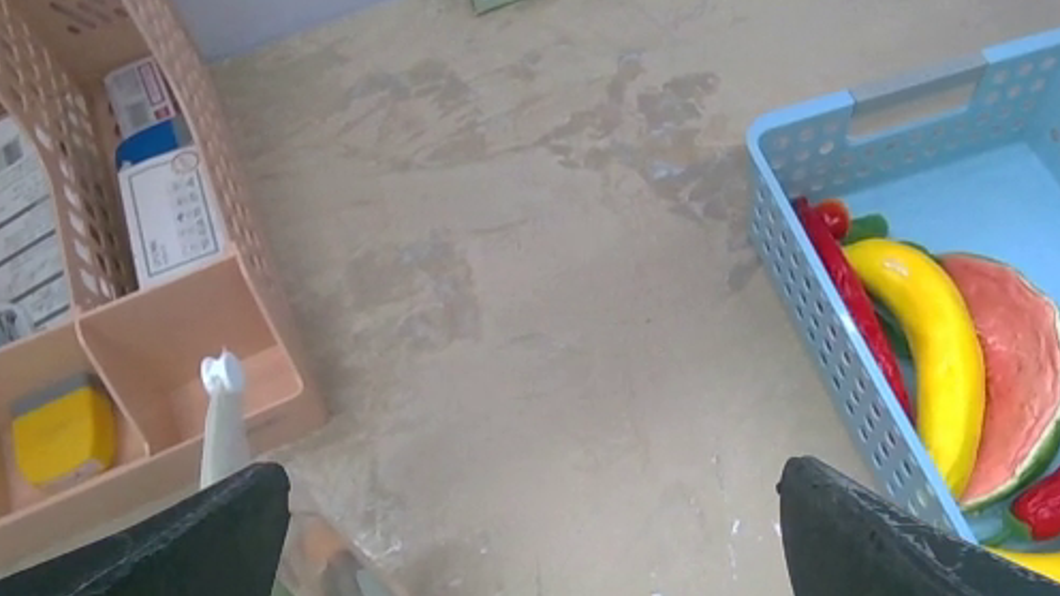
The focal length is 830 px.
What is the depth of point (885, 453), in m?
0.393
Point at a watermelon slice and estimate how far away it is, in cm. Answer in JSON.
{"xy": [1020, 325], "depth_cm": 42.5}
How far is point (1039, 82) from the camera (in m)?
0.471
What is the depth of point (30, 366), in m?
0.407
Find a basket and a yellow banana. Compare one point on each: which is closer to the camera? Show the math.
Basket: pixel (1029, 154), depth ~ 51.3 cm
Yellow banana: pixel (900, 276), depth ~ 43.2 cm
Comparison: 43.2 < 51.3
Closer to the camera: yellow banana
